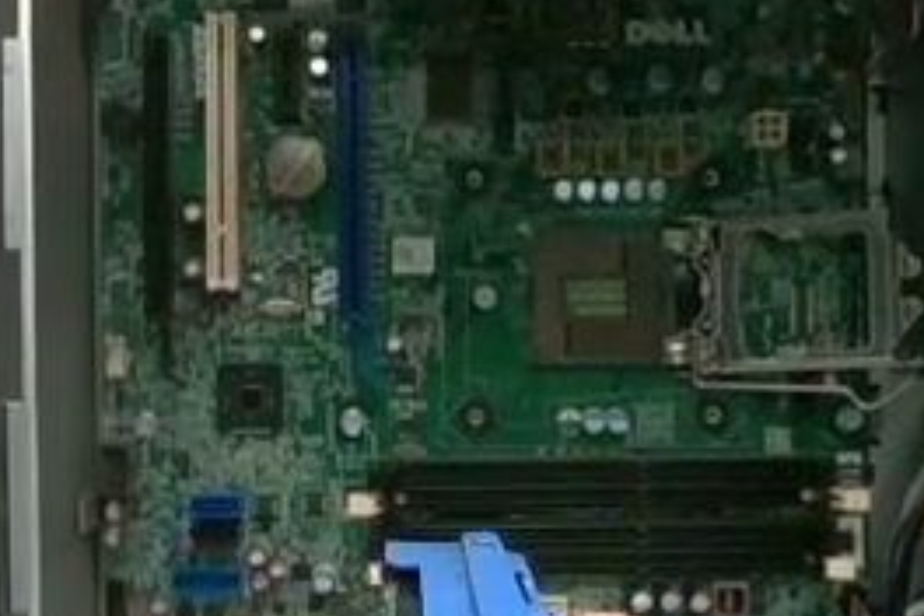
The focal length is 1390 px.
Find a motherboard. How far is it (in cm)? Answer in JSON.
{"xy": [519, 260], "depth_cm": 43.4}
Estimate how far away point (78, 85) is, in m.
0.419
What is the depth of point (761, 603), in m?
0.435
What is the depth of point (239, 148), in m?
0.427
